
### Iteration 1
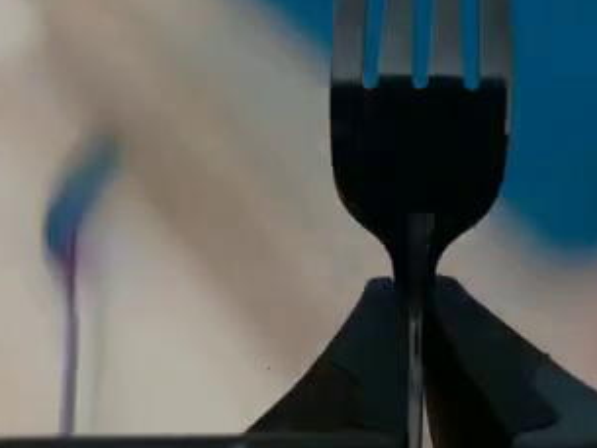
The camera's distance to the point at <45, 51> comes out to 13 in.
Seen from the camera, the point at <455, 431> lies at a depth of 3 in.

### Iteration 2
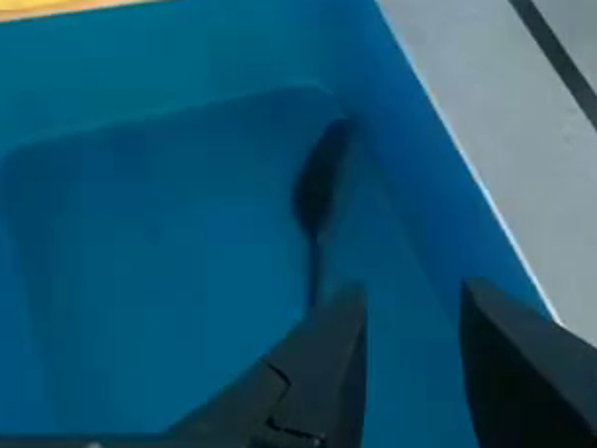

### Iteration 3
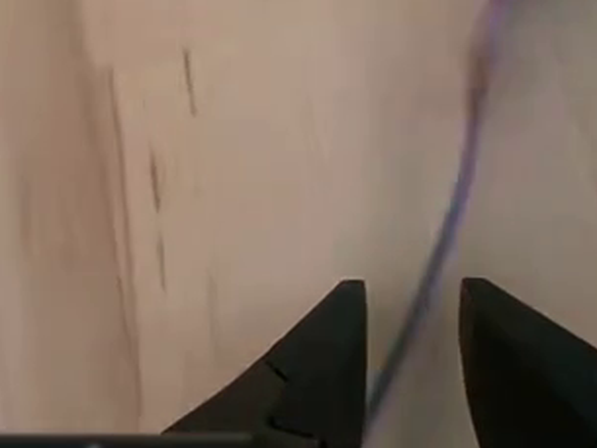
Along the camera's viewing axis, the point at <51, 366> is 5 in out.
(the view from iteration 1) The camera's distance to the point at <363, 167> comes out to 4 in.
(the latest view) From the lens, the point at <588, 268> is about 4 in away.
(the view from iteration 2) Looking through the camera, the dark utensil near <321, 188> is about 12 in away.
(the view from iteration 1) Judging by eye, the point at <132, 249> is 11 in from the camera.
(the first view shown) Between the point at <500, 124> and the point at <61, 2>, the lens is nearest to the point at <500, 124>.
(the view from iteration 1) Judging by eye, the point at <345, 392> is 3 in from the camera.
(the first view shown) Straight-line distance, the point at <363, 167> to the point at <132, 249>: 8 in.
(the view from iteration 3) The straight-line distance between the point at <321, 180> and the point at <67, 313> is 2 in.
